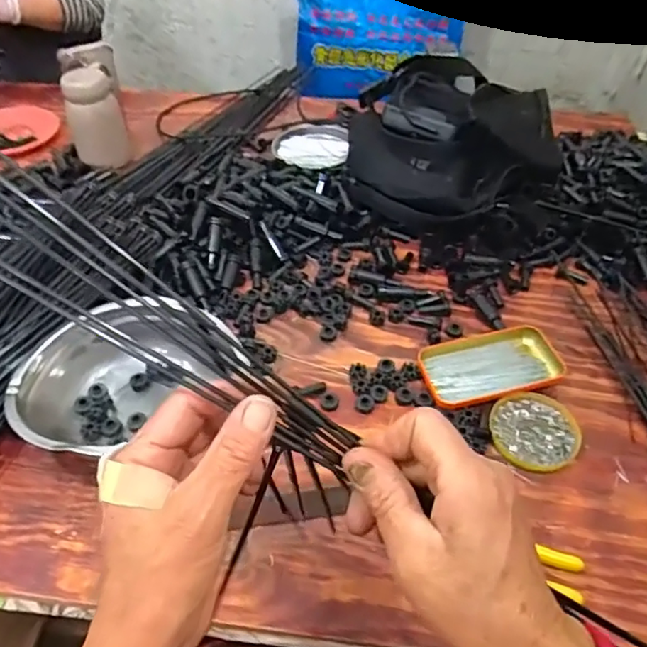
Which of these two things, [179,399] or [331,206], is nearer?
[179,399]

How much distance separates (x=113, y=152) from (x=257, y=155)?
0.237 metres

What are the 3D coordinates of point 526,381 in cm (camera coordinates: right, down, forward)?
(21.6, 6.2, 60.3)

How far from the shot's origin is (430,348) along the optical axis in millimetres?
625

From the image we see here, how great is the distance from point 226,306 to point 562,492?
1.352ft

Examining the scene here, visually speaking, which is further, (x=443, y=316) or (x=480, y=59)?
(x=480, y=59)

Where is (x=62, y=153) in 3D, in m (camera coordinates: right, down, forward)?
(-0.437, -0.284, 0.948)

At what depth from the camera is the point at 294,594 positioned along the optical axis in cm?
45.6

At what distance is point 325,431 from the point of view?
288 millimetres

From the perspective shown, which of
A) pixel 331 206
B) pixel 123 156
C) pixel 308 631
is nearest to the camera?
pixel 308 631

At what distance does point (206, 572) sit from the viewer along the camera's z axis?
0.250 m

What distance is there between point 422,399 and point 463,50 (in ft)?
5.549

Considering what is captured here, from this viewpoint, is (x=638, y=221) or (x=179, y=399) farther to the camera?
(x=638, y=221)

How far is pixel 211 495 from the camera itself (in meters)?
0.250

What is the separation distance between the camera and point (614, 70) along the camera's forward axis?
1876mm

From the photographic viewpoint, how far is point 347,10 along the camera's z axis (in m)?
1.598

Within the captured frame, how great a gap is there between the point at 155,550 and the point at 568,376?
51.1 centimetres

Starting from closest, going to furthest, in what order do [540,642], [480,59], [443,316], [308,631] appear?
1. [540,642]
2. [308,631]
3. [443,316]
4. [480,59]

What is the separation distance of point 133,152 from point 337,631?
2.780 ft

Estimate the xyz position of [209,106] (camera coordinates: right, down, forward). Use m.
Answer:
(-0.222, -0.423, 1.102)

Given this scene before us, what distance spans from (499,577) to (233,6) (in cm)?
206.0

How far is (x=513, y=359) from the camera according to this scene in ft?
2.062

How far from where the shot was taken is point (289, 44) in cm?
201.3
